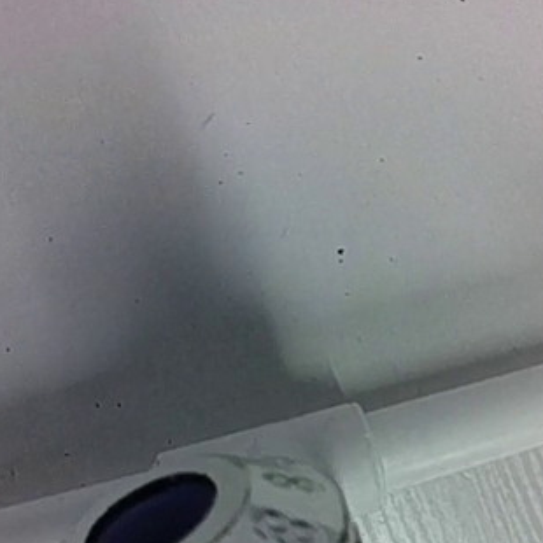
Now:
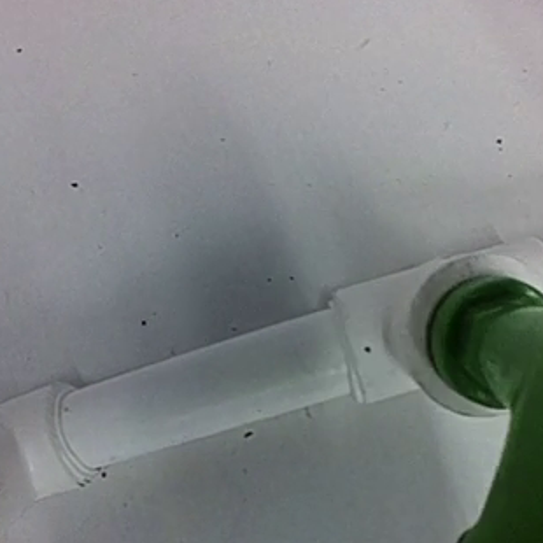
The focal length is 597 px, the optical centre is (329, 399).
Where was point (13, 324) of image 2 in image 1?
out of view
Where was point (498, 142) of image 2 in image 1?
[339, 252]
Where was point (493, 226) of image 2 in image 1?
[324, 355]
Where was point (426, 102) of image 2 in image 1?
[268, 202]
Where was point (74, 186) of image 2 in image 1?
out of view
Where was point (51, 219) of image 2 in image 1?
out of view
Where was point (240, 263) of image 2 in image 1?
[71, 386]
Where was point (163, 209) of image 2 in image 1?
out of view
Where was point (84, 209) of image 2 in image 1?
out of view
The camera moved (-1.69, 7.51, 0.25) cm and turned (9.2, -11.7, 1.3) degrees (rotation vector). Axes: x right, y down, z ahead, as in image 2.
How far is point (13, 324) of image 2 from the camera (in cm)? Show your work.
Same point in image 1: out of view, so can't triangulate
Depth by eye: about 20.5 cm
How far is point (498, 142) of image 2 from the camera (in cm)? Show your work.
Same point in image 1: (339, 252)
Lens distortion: too large to triangulate
Depth by eye: about 19.7 cm
